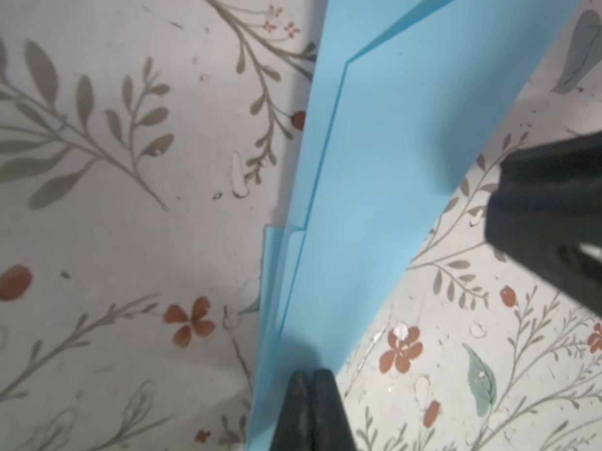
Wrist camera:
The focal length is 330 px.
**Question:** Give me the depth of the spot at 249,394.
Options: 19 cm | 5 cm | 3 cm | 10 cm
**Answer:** 10 cm

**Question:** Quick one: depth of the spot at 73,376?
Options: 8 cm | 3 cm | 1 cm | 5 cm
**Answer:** 8 cm

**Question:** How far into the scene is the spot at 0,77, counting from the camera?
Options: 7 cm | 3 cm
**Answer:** 7 cm

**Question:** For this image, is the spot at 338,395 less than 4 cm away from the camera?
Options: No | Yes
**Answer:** No

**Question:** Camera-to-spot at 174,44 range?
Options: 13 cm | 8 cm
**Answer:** 8 cm

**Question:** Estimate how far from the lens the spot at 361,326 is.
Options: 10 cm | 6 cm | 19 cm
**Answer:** 10 cm

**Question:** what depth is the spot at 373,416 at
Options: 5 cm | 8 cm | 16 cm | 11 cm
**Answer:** 11 cm

